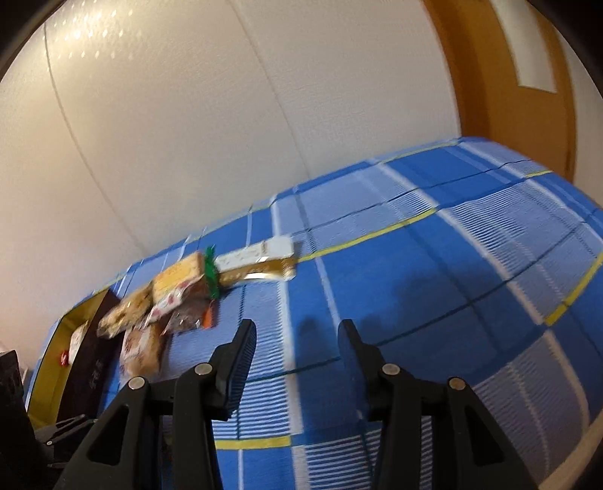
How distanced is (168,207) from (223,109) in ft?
0.692

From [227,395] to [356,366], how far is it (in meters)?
0.050

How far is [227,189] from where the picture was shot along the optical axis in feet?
1.288

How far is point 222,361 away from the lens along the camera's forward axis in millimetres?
82

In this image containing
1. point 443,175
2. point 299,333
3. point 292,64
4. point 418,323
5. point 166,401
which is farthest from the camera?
point 292,64

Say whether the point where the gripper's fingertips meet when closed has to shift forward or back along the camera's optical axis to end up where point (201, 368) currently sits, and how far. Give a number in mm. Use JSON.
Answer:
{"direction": "back", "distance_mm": 53}

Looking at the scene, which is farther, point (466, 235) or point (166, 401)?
point (466, 235)

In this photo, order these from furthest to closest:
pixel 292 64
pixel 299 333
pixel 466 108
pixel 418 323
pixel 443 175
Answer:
pixel 466 108, pixel 292 64, pixel 443 175, pixel 299 333, pixel 418 323

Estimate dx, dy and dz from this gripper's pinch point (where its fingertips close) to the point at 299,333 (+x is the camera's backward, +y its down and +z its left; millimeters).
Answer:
(-31, 14, 0)

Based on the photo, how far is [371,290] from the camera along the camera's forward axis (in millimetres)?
164

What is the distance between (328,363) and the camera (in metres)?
0.135

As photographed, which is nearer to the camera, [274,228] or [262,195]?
[274,228]

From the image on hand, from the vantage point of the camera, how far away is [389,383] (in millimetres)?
71

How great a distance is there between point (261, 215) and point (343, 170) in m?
0.148

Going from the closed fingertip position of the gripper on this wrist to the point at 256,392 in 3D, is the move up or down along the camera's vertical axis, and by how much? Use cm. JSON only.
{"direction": "down", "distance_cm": 4.9}

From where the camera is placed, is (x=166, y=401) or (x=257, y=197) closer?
(x=166, y=401)

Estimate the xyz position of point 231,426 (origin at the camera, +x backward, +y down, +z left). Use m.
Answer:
(-0.120, 0.108, 0.043)

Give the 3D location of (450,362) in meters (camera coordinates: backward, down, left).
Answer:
(-0.102, 0.057, -0.088)

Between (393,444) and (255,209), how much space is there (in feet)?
1.141

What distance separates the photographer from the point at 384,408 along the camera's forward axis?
6.4 cm

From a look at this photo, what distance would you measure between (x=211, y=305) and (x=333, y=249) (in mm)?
128

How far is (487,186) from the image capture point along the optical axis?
7.67 inches

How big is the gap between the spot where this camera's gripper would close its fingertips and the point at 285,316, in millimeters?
51

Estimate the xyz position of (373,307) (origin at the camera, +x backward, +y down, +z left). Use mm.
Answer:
(-153, 31, -53)

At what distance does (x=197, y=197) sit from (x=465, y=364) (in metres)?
0.444

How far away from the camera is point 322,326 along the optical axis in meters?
0.158

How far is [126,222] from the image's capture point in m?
0.389
